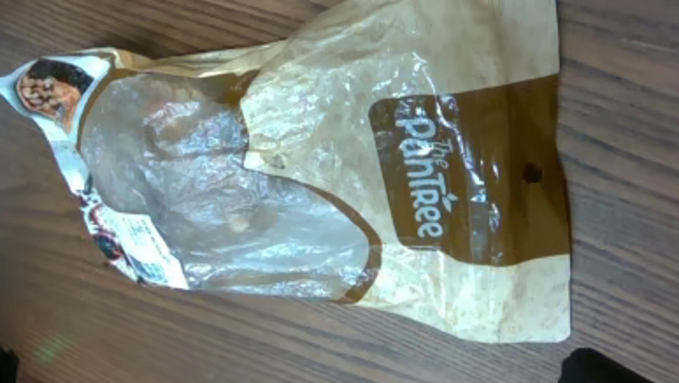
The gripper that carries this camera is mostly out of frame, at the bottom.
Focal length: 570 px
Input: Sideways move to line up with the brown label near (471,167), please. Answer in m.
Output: 0.059 m to the right
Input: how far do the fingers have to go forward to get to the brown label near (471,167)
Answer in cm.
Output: Roughly 10.8 cm
